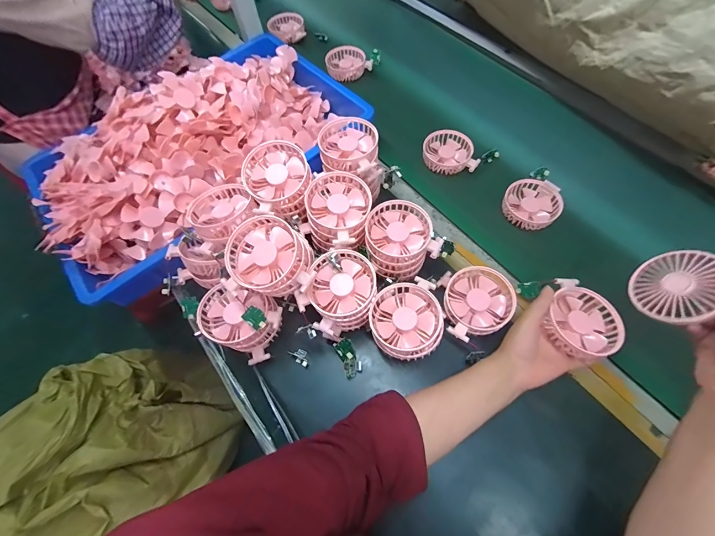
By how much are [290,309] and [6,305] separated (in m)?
1.641

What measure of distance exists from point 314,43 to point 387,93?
274 mm

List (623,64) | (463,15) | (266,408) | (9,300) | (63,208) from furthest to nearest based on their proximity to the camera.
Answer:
1. (9,300)
2. (463,15)
3. (623,64)
4. (63,208)
5. (266,408)

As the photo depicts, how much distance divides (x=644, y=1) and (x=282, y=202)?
713 mm

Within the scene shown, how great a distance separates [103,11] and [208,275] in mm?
566

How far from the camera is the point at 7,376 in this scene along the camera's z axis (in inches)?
54.24

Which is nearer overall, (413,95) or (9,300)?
(413,95)

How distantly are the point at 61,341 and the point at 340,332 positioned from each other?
1.631 m

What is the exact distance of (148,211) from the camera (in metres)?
0.491

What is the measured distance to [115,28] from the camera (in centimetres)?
61.5

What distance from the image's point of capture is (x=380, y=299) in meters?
0.440

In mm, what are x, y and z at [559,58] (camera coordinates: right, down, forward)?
(415, -429, 659)

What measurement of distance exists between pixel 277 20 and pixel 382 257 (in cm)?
75.9

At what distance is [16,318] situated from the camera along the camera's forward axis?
1339 mm

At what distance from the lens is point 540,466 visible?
39.8 cm

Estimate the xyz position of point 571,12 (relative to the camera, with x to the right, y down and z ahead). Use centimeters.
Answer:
(41.1, -49.1, 61.7)

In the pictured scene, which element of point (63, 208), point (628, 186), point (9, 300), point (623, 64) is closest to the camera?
point (63, 208)

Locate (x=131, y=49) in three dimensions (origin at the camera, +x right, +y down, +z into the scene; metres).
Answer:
(-0.463, -0.447, 0.657)

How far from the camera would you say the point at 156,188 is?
0.504 m

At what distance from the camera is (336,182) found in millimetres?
471

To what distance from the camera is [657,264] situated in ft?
1.269

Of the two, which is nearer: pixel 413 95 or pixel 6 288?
pixel 413 95

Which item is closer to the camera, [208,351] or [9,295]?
[208,351]
